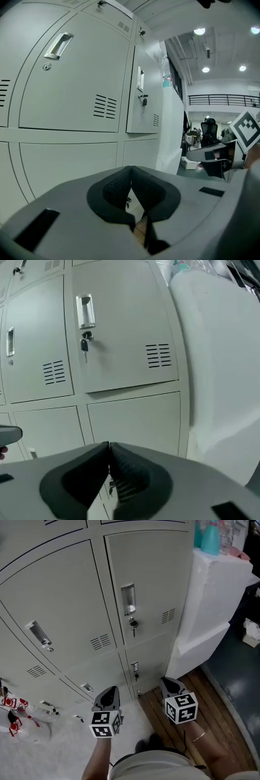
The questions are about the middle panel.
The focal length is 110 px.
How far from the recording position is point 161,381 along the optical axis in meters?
0.300

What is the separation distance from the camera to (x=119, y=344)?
0.869 feet

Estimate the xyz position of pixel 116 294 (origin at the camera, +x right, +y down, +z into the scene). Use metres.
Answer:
(-0.027, -0.272, 0.247)

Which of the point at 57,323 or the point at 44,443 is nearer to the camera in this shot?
the point at 57,323

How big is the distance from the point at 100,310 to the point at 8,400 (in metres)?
0.437

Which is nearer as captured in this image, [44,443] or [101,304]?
[101,304]

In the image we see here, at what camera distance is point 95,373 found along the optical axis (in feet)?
0.857

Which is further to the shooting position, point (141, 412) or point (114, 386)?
point (141, 412)

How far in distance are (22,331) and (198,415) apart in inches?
25.05

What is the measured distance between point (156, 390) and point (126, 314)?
0.734 feet

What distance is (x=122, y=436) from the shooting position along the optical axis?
30.9cm

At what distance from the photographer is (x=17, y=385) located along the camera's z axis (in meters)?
0.240

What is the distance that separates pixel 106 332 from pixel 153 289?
211mm

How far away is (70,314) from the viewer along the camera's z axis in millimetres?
243

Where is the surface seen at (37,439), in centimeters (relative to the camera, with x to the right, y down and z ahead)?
(-30.9, 17.9, 27.2)

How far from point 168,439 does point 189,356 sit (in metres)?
0.265

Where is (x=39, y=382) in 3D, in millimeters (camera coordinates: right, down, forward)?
(-265, -21, 253)

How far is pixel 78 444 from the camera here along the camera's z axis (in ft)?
0.971

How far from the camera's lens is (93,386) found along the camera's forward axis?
265 millimetres

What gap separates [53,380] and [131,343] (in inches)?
9.57

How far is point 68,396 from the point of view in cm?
27.2
